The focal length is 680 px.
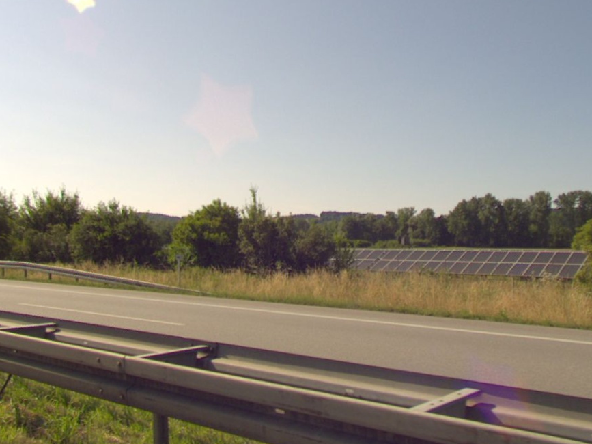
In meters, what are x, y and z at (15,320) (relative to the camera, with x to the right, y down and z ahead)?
(-5.55, 1.88, 13.21)

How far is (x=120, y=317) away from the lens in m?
14.0

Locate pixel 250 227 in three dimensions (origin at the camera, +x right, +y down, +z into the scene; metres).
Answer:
(-2.28, 0.23, 33.36)

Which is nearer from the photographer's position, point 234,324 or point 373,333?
point 373,333

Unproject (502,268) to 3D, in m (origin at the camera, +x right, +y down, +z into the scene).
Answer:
(10.94, 2.44, 36.70)

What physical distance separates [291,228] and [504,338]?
21246 millimetres

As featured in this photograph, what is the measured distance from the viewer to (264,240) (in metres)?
32.6

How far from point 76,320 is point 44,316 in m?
1.16

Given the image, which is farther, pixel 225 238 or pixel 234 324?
pixel 225 238

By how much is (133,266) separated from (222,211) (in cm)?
584

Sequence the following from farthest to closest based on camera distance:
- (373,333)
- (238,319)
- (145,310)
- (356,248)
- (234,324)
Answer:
1. (356,248)
2. (145,310)
3. (238,319)
4. (234,324)
5. (373,333)

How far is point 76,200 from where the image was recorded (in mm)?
51219

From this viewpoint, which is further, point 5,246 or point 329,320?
point 5,246

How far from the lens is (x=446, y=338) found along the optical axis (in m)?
11.7

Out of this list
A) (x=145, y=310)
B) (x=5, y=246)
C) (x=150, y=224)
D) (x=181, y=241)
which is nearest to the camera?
(x=145, y=310)

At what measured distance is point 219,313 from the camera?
1563 cm

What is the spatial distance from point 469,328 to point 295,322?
11.4ft

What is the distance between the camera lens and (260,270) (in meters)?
32.6

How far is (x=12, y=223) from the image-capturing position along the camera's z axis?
52.2 meters

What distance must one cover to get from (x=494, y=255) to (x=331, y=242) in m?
18.2

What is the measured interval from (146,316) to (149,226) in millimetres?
26562

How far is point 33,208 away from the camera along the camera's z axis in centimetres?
5056

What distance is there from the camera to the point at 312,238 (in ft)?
101
